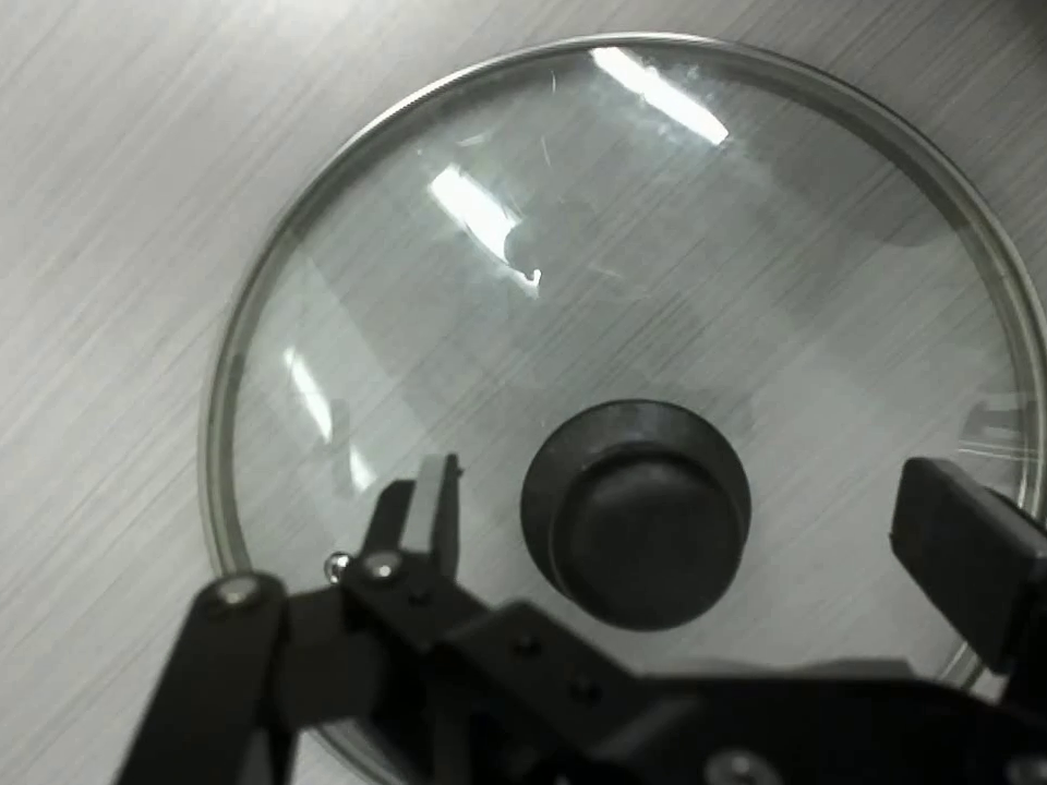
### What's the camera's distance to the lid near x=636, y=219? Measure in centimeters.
22.9 centimeters.

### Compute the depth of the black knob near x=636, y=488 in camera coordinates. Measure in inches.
Around 7.2 inches.

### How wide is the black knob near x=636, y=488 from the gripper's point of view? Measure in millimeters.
Roughly 55 millimeters.

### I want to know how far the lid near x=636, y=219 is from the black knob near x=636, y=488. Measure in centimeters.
About 8.6 centimeters apart.

